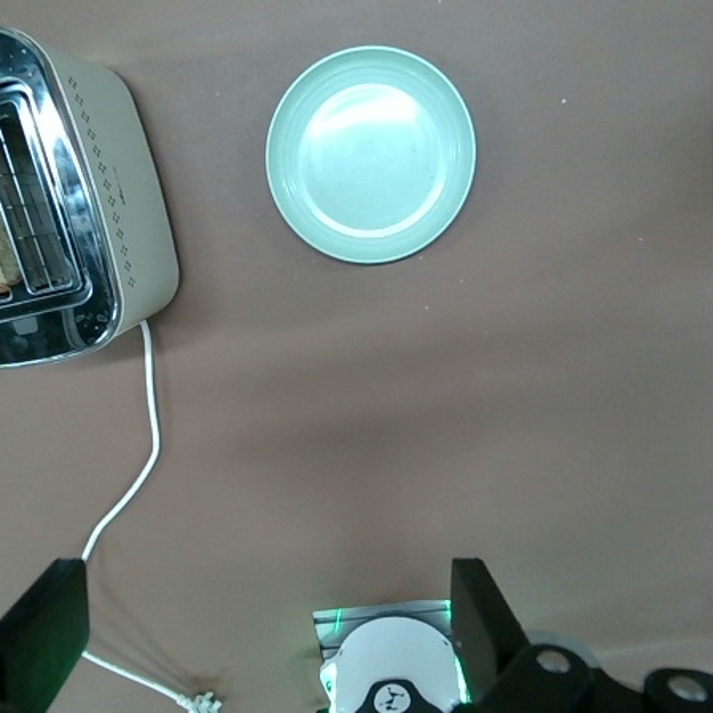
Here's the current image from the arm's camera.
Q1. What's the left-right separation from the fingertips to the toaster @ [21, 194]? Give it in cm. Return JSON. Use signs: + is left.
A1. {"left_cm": 21.5}

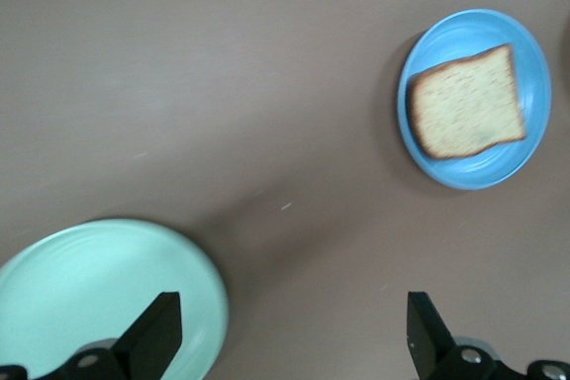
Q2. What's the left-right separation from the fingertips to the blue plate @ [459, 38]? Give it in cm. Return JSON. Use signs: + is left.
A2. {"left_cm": -16.8}

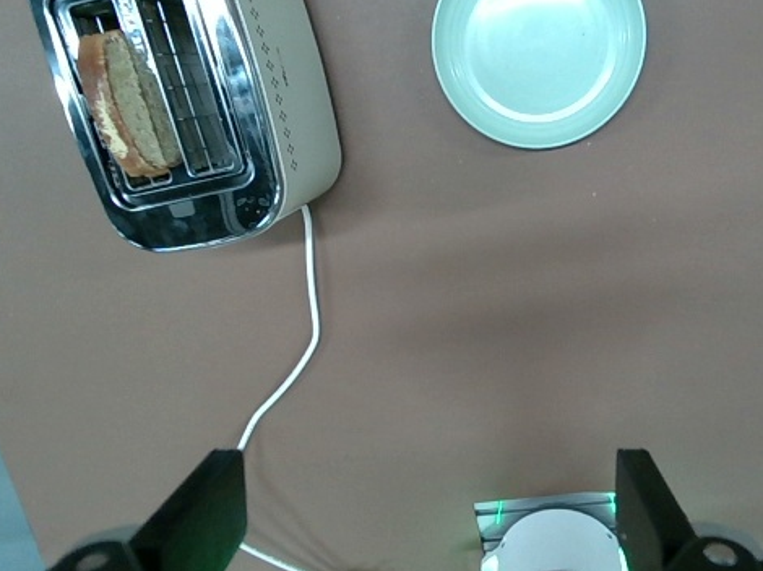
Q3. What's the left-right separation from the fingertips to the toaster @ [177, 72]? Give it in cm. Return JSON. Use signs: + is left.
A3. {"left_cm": 21.2}

